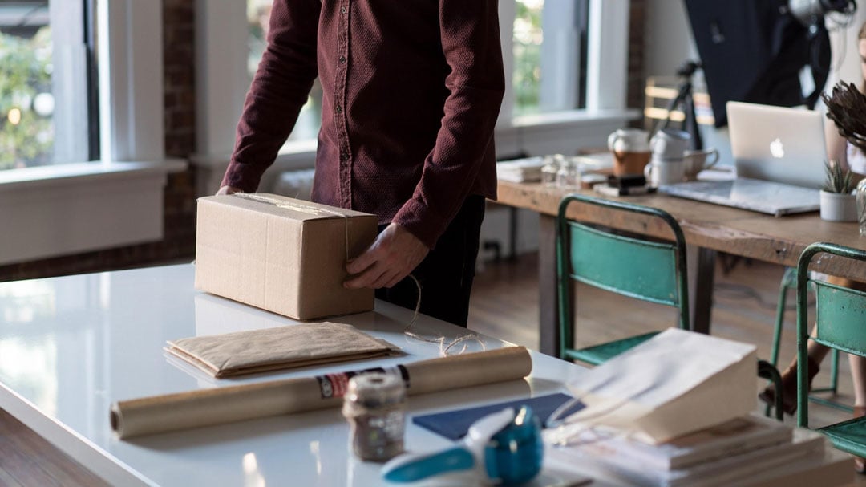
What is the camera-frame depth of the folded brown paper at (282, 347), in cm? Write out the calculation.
Edge pixels: (167, 342), (399, 352)
Physical size across the line of sight ≈ 32.4 cm
Size in pixels = √((399 - 167)² + (352 - 342)²) = 232 px
Focal length ≈ 1100 px
Distance from the camera = focal length × physical size / size in pixels = 1100 × 32.4 / 232 = 153.6 cm
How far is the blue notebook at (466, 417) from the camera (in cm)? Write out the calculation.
Edge pixels: (426, 430), (582, 404)
Physical size across the line of sight ≈ 19.2 cm
Size in pixels = √((582 - 426)² + (430 - 404)²) = 158 px
Distance from the camera = focal length × physical size / size in pixels = 1100 × 19.2 / 158 = 133.7 cm
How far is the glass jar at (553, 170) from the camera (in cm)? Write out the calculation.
Edge pixels: (556, 154), (547, 184)
Physical size across the line of sight ≈ 9.2 cm
Size in pixels = √((556 - 547)² + (184 - 154)²) = 31 px
Distance from the camera = focal length × physical size / size in pixels = 1100 × 9.2 / 31 = 326.5 cm
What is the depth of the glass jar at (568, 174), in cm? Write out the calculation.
Edge pixels: (568, 159), (568, 189)
Physical size across the line of sight ≈ 8.8 cm
Size in pixels = 189 - 159 = 30 px
Distance from the camera = focal length × physical size / size in pixels = 1100 × 8.8 / 30 = 322.7 cm
